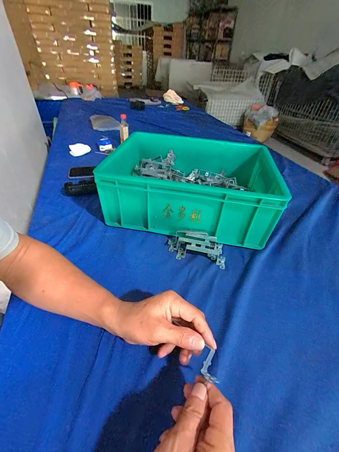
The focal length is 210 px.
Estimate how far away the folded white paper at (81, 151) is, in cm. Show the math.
Edges: (69, 152), (90, 148)
Real size ≈ 8.7 cm
Size in pixels = √((90 - 69)² + (152 - 148)²) = 21 px
Depth = focal length × real size / size in pixels = 210 × 8.7 / 21 = 87.0 cm
